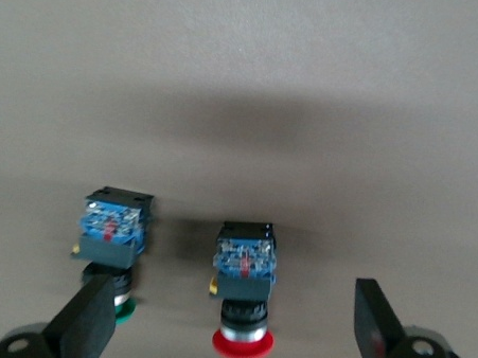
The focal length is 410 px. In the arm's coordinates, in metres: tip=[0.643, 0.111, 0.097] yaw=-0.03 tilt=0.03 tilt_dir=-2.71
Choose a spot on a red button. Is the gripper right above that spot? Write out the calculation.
Red button: at (243, 292)
Going straight down, the gripper lands at: (252, 211)
Error right in the picture ≈ -0.005 m
Error up in the picture ≈ -0.041 m
Picture right, in the arm's axes = (cos(yaw), sin(yaw)) = (cos(-0.03), sin(-0.03)) = (1.000, -0.030)
Picture up, in the arm's axes = (-sin(yaw), cos(yaw)) = (0.030, 1.000)
Move = error right * picture right + error up * picture up = -0.005 * (1.000, -0.030) + (-0.041) * (0.030, 1.000) = (-0.006, -0.041) m
Goal = tip + move = (0.643, 0.111) + (-0.006, -0.041) = (0.637, 0.070) m
Distance to move = sqrt((-0.006)^2 + (-0.041)^2) = 0.041 m
Lined up (within 0.02 m)? 0.041 >= 0.02, so no
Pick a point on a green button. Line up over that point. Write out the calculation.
Green button: at (113, 249)
Going straight down, the gripper lands at: (252, 211)
Error right in the picture ≈ -0.081 m
Error up in the picture ≈ -0.013 m
Picture right, in the arm's axes = (cos(yaw), sin(yaw)) = (cos(-0.03), sin(-0.03)) = (1.000, -0.030)
Picture up, in the arm's axes = (-sin(yaw), cos(yaw)) = (0.030, 1.000)
Move = error right * picture right + error up * picture up = -0.081 * (1.000, -0.030) + (-0.013) * (0.030, 1.000) = (-0.081, -0.011) m
Goal = tip + move = (0.643, 0.111) + (-0.081, -0.011) = (0.562, 0.100) m
Distance to move = sqrt((-0.081)^2 + (-0.011)^2) = 0.082 m
Lined up before the move (within 0.02 m)? 0.082 >= 0.02, so no
